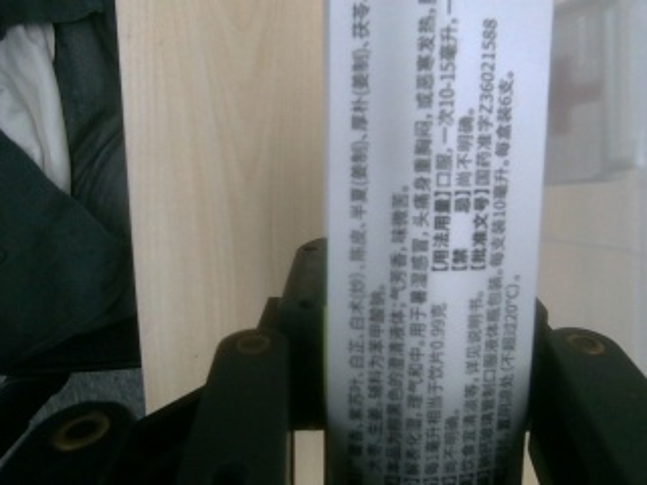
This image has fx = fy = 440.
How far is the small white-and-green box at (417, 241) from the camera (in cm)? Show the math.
Physical span ~ 3.1 cm
Edges: (328, 241), (539, 243)
Apparent span = sqrt((539 - 328)**2 + (243 - 241)**2) = 211 px
Depth = focal length * physical span / apparent span = 440 * 3.1 / 211 = 6.5 cm
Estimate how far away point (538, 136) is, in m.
0.06
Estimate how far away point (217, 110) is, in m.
0.22
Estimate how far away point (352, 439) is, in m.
0.07
